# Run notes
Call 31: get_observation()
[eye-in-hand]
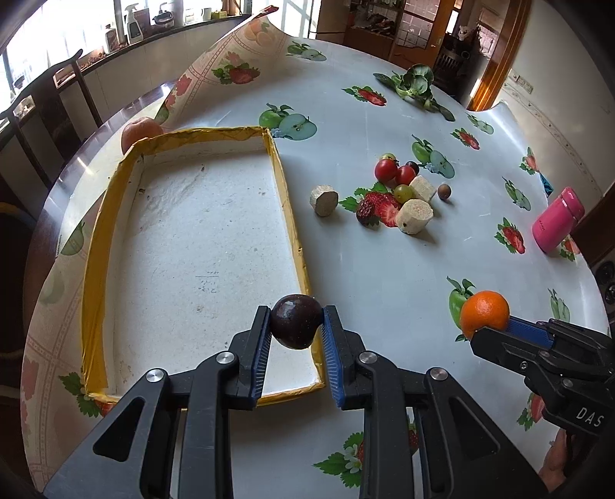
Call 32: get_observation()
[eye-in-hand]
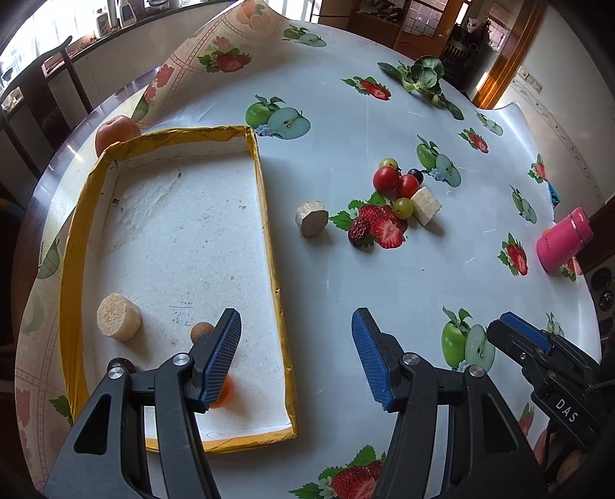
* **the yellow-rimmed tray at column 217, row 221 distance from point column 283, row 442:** 208 millimetres
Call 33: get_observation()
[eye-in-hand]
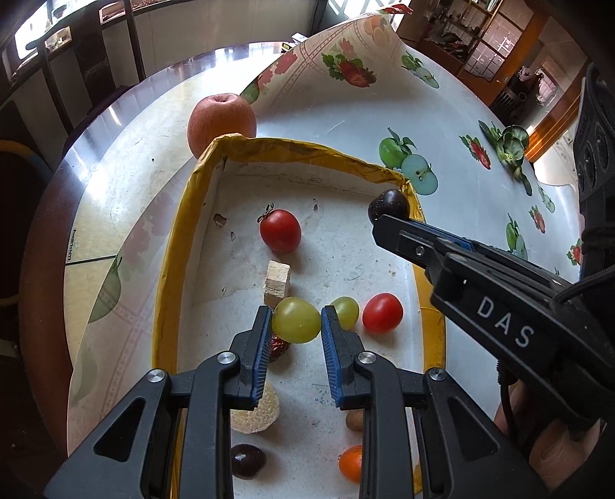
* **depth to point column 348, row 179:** 215 millimetres
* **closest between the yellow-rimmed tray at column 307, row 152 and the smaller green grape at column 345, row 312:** The smaller green grape
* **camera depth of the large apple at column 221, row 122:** 173 millimetres
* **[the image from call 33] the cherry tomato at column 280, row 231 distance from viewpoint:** 168 millimetres
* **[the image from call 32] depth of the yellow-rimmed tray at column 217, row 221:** 220 millimetres
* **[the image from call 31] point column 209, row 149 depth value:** 279 millimetres
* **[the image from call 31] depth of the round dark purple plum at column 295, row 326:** 108 millimetres
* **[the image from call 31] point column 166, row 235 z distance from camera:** 223 millimetres
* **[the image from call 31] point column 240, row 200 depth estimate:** 253 millimetres
